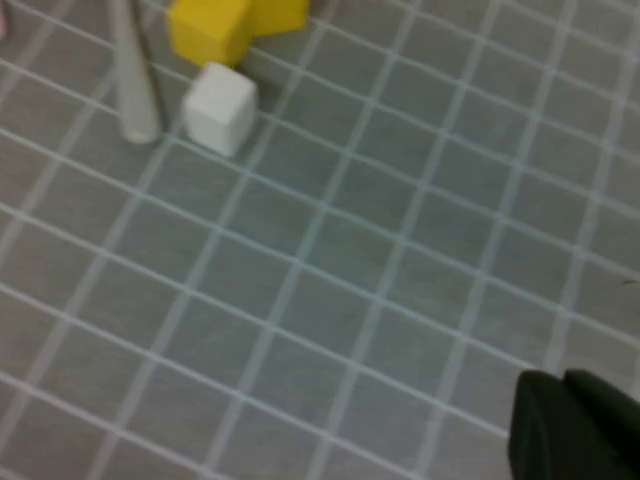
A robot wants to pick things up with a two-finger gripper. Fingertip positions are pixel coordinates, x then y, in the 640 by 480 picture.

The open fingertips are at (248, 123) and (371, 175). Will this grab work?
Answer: No

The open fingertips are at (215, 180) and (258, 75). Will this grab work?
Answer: Yes

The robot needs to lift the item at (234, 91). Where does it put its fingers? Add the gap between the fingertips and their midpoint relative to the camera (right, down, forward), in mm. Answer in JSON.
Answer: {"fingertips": [[183, 100], [262, 140]], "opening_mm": 51, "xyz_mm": [-54, -76, 349]}

